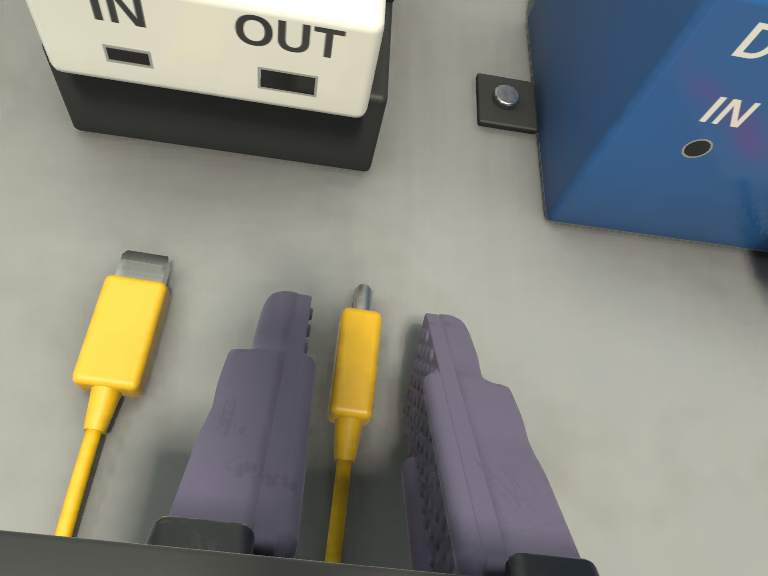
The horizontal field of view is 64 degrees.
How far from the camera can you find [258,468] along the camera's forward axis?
0.287 ft

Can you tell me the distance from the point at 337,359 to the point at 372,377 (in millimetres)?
10

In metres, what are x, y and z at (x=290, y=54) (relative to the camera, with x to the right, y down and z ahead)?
(-0.022, -0.055, 0.145)

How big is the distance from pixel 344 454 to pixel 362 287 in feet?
0.152

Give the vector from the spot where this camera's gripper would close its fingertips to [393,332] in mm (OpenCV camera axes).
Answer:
(9, -3, 23)

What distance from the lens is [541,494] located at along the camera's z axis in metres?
0.094

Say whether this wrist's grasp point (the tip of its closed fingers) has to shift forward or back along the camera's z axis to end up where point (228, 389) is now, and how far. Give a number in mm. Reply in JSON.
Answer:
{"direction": "back", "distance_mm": 49}

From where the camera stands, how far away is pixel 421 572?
6.5 centimetres

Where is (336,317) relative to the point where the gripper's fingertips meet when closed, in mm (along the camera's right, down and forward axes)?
(-7, -8, 22)

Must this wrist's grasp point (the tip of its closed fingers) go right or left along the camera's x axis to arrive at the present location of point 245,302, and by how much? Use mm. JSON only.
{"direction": "left", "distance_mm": 33}

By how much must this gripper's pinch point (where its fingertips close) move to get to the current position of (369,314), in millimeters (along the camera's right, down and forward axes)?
(2, -9, 12)

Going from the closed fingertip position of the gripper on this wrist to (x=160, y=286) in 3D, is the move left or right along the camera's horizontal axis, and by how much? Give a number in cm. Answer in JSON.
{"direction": "left", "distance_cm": 5.2}

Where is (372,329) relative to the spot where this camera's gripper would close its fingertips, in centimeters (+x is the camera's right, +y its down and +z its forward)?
(0.3, -0.5, 1.0)

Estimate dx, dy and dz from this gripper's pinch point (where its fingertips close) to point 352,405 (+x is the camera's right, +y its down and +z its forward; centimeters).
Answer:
(-0.2, 1.3, 0.0)

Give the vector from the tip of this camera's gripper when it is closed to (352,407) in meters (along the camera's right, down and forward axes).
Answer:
(-0.002, 0.014, 0.000)

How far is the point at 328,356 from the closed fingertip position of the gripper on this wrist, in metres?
0.019

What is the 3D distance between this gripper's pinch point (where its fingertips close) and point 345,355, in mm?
7

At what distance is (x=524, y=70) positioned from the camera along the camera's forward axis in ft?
0.772

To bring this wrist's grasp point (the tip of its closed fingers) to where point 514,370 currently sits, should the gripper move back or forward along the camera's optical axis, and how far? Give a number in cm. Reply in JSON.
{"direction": "forward", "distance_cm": 2.4}
